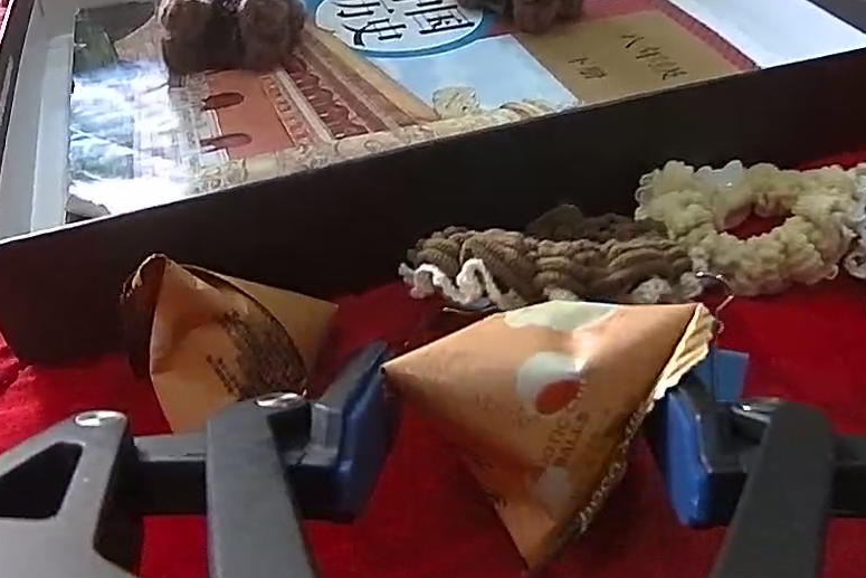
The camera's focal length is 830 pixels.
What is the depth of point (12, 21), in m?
0.275
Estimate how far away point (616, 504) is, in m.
0.168
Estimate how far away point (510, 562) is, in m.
0.157
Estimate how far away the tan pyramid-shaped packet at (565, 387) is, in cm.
14.3
